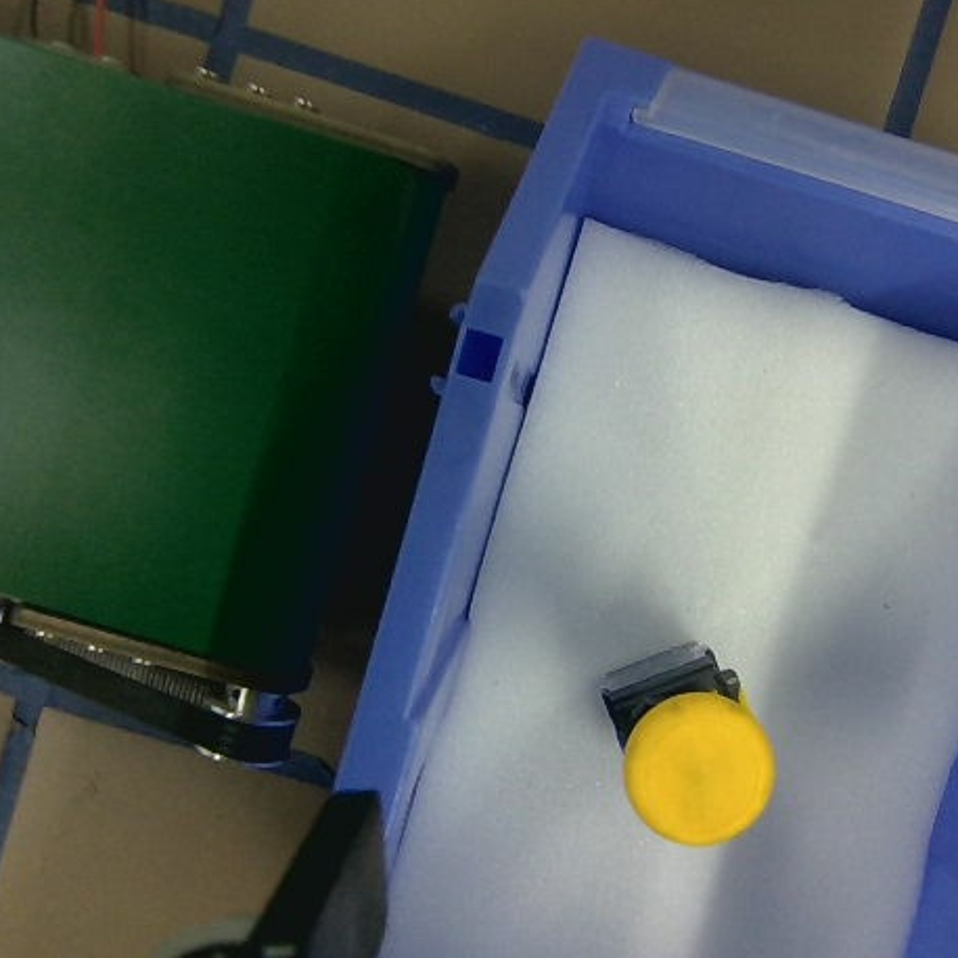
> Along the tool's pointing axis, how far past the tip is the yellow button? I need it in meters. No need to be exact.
That'd be 0.10 m.
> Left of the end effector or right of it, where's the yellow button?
Right, no doubt.
